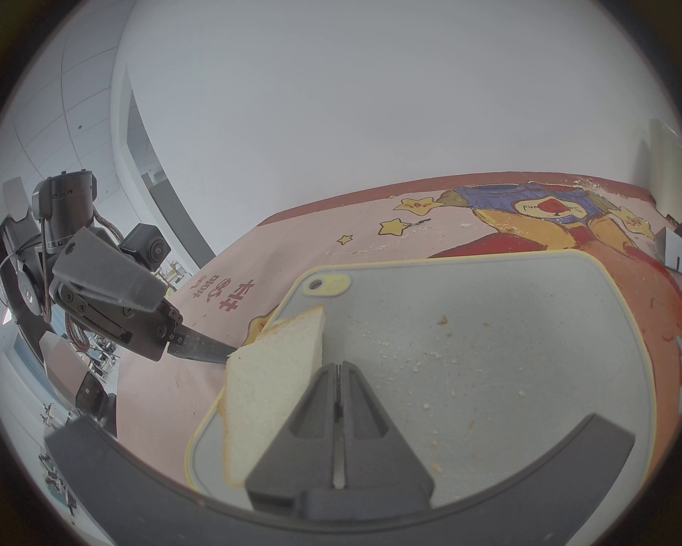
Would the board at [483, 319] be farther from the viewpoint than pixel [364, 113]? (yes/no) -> No
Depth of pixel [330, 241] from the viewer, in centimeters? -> Roughly 24.0cm
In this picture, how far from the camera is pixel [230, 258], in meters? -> Roughly 0.376m
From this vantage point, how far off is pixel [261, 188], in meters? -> Roughly 0.547m
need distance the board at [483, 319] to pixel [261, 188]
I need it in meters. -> Roughly 0.648m
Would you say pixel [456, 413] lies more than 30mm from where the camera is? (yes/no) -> Yes
